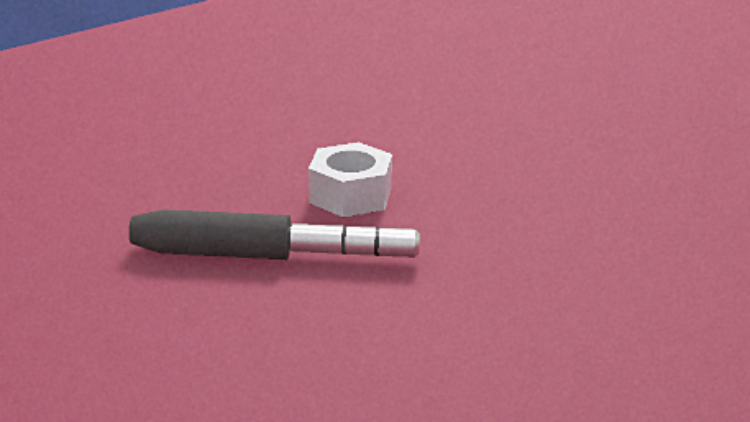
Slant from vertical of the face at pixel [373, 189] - 0 deg
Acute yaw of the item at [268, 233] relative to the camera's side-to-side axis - 4 deg
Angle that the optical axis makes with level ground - 29 deg
